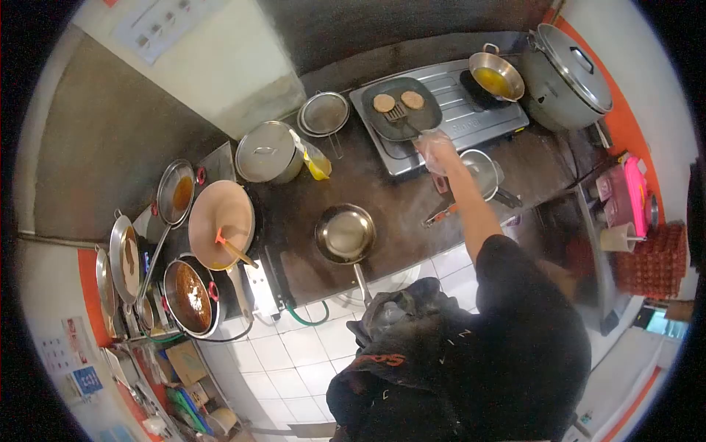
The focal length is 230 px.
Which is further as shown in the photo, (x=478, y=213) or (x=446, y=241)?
(x=446, y=241)

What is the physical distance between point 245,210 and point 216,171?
393 millimetres

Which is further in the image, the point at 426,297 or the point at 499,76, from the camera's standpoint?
the point at 499,76

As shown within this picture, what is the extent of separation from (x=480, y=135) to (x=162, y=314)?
71.35 inches

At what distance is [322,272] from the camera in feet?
2.623

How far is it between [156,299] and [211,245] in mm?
671

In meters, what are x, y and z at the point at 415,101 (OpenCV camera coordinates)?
(0.196, -0.394, 0.700)

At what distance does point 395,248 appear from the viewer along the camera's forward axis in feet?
2.600

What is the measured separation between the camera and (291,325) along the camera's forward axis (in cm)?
142.5

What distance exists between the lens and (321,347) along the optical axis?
1.391 metres

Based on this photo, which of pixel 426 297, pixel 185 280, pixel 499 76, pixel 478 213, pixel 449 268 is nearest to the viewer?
pixel 478 213

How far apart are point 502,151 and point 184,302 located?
156.6 cm

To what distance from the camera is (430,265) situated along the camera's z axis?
1402 mm

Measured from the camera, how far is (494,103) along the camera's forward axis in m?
0.719

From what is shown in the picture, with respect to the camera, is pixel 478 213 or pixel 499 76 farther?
pixel 499 76

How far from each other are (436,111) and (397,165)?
9.39 inches

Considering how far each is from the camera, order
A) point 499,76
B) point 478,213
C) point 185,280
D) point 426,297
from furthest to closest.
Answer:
point 185,280 > point 499,76 > point 426,297 > point 478,213

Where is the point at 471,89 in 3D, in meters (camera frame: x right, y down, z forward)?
(0.459, -0.513, 0.738)

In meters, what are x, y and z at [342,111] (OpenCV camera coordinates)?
(-0.066, -0.405, 0.822)

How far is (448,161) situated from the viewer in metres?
0.438

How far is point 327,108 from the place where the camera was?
826mm

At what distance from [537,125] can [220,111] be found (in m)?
1.380

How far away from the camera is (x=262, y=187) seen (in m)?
0.879
